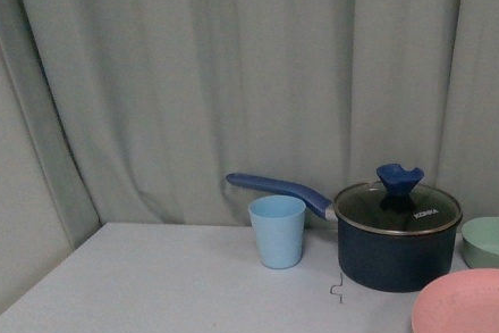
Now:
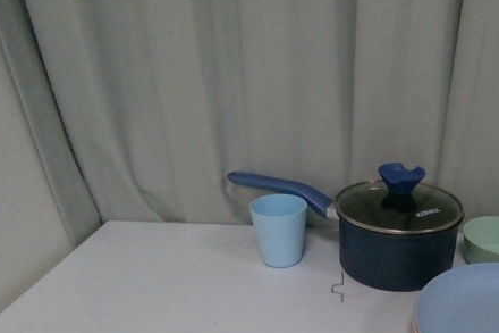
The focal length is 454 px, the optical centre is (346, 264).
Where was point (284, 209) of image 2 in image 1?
[282, 211]
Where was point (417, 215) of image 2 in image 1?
[416, 216]
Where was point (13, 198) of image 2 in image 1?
[12, 200]
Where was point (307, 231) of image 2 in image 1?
[306, 232]
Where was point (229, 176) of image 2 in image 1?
[228, 178]
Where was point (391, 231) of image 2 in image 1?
[390, 232]
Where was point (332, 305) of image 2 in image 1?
[331, 306]
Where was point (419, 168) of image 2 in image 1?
[417, 169]
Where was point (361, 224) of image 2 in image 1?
[359, 225]
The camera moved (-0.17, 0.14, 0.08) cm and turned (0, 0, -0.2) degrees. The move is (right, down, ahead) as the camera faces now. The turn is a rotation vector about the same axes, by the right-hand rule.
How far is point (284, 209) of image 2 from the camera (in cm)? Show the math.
In image 1: (282, 211)
Lens distortion: small
Without the rotation = (282, 211) rotated by (0, 0, 0.2) degrees = (282, 211)
Shift in x = 282 - 284 = -2 px, too small to triangulate
Depth ≈ 63.8 cm
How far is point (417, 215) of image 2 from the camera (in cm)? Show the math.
In image 1: (416, 216)
Lens distortion: small
Without the rotation = (416, 216) rotated by (0, 0, 0.2) degrees = (416, 216)
Shift in x = 416 - 417 = -1 px, too small to triangulate
Depth ≈ 56.0 cm
